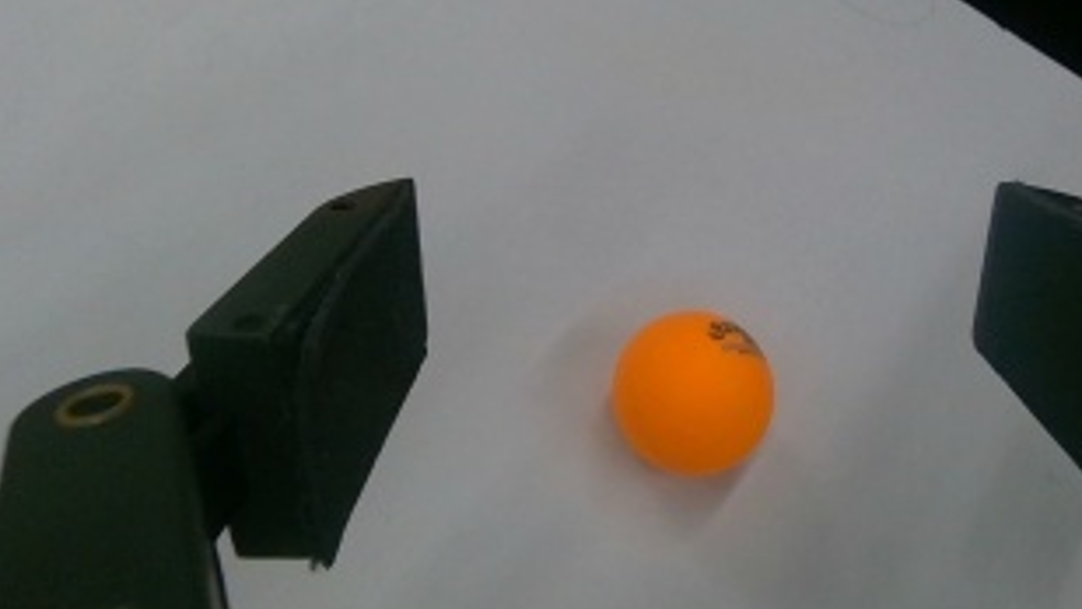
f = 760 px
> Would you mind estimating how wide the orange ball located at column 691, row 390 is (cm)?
4.0 cm.
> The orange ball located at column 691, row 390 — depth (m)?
0.177 m.
